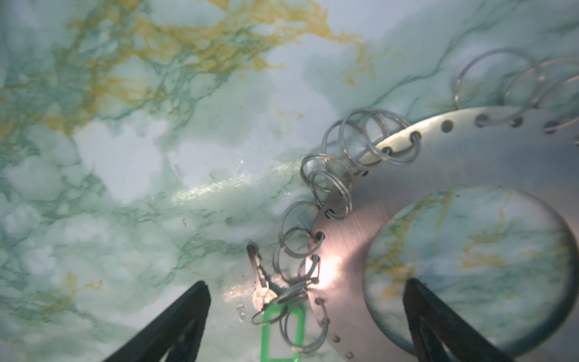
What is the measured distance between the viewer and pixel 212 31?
0.083 metres

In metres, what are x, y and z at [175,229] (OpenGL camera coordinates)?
(-0.069, -0.027, -0.107)

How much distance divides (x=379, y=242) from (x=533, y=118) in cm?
7.3

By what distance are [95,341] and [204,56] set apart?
18.5 centimetres

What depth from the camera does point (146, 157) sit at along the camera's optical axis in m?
0.100

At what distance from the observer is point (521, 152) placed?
0.258 ft

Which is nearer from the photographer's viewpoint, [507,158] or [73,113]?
[507,158]

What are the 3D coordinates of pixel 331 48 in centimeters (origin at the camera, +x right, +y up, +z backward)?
(1.0, 4.6, -7.9)

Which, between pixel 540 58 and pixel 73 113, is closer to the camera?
pixel 540 58

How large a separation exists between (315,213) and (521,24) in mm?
100

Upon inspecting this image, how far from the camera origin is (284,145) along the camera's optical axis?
0.090 meters

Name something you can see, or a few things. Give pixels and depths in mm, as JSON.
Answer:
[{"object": "green tag", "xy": [268, 329], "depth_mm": 114}, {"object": "disc", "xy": [439, 157], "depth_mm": 83}]

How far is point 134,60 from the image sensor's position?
9.0 cm

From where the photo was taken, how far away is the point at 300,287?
4.11 inches

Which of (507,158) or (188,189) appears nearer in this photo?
(507,158)

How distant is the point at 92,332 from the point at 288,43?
205 millimetres

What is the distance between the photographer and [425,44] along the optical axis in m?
0.075

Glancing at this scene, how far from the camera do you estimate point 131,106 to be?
95mm
